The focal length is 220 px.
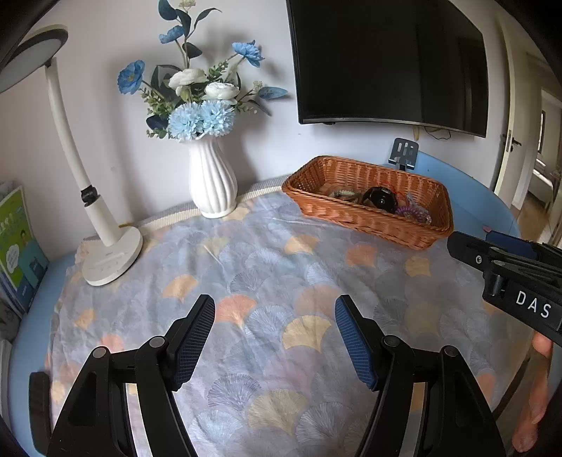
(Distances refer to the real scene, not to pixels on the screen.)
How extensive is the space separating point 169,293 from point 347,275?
9.96 inches

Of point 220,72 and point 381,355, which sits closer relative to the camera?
point 381,355

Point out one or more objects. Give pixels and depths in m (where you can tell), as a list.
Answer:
- white desk lamp (105,252): 0.341 m
- brown wicker basket (433,230): 0.239 m
- purple coil band (407,211)
- black bangle (379,199)

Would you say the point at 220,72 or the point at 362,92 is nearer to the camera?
the point at 220,72

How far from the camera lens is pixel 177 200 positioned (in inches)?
18.19

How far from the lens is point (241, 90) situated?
365 mm

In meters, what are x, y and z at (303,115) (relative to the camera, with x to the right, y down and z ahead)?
(0.048, -0.227, 0.349)

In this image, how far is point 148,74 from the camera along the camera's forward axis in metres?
0.261

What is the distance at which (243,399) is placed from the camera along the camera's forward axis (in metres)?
0.169

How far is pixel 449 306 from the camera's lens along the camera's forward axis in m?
0.212

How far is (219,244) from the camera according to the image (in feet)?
1.168

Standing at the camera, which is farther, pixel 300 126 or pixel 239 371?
pixel 300 126

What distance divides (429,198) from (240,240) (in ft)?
1.248

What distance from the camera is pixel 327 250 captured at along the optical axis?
1.057 ft

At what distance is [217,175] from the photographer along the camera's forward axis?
35.9 centimetres

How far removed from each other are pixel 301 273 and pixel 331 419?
0.626 feet

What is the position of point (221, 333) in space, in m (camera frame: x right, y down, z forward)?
(-0.065, 0.108, 0.231)

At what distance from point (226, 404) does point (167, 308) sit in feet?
0.508
